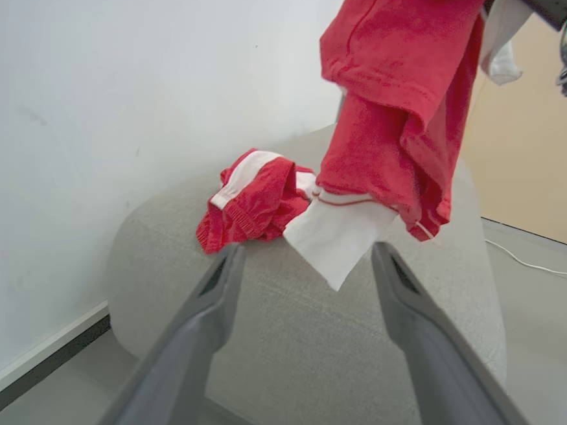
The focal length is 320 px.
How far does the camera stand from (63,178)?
48.2 cm

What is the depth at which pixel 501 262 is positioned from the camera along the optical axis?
1274mm

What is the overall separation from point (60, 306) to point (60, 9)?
1.486 ft

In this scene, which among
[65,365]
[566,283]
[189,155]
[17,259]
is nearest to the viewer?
[17,259]

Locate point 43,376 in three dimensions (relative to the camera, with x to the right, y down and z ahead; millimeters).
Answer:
(-422, 287, 542)

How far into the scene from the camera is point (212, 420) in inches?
20.65

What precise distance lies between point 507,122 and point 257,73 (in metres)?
1.242

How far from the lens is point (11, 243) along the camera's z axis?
44.2 cm

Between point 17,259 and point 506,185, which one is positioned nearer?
point 17,259

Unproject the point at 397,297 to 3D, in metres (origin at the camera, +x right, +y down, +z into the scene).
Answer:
(0.029, 0.022, 0.078)

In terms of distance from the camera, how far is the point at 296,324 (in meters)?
0.357

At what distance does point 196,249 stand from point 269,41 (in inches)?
26.13

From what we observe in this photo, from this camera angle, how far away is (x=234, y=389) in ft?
1.361

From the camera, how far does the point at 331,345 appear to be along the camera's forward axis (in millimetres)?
343

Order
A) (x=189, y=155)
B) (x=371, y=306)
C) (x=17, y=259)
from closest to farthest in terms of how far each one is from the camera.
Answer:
(x=371, y=306), (x=17, y=259), (x=189, y=155)

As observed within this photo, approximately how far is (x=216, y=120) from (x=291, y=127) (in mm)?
455

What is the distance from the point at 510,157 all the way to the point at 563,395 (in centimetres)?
110.6

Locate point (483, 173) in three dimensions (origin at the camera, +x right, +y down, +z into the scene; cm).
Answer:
(100.8, -19.5, 153.6)

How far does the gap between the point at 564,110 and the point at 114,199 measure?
5.693 feet

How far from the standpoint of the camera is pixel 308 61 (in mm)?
1111

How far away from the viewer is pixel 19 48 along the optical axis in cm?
38.2

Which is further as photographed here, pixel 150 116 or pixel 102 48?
pixel 150 116

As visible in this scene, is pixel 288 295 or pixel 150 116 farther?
pixel 150 116
